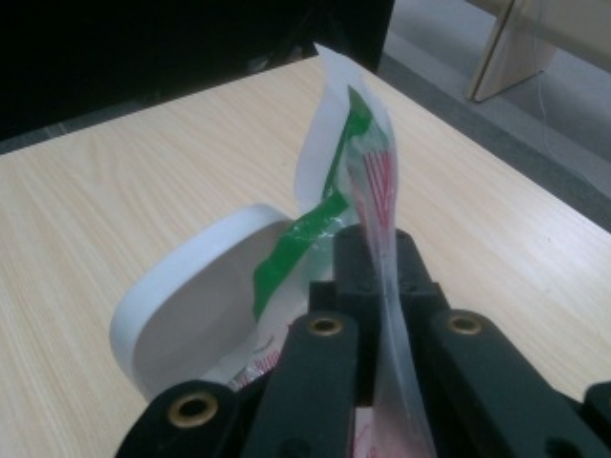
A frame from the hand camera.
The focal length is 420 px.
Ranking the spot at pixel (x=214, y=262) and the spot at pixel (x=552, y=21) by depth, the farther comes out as the spot at pixel (x=552, y=21).
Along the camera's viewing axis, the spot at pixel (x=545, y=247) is 14.7 in out.
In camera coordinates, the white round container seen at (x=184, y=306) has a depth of 4.9 in.
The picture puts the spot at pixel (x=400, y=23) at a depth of 86.4 in.
